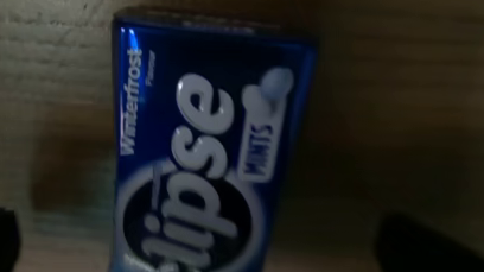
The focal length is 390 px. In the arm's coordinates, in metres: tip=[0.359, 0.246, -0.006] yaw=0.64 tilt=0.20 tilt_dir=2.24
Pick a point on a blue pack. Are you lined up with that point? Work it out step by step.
Blue pack: at (212, 75)
Where the gripper would land: (203, 212)
Error right in the picture ≈ 0.002 m
Error up in the picture ≈ 0.041 m
Picture right, in the arm's axes = (cos(yaw), sin(yaw)) = (cos(0.64), sin(0.64)) = (0.802, 0.597)
Picture up, in the arm's axes = (-sin(yaw), cos(yaw)) = (-0.597, 0.802)
Move = error right × picture right + error up × picture up = 0.002 × (0.802, 0.597) + 0.041 × (-0.597, 0.802) = (-0.023, 0.034) m
Target = tip + move = (0.359, 0.246) + (-0.023, 0.034) = (0.336, 0.280) m
Distance to move = √((-0.023)² + 0.034²) = 0.041 m
Lined up (within 0.02 m)? 0.041 ≥ 0.02, so no
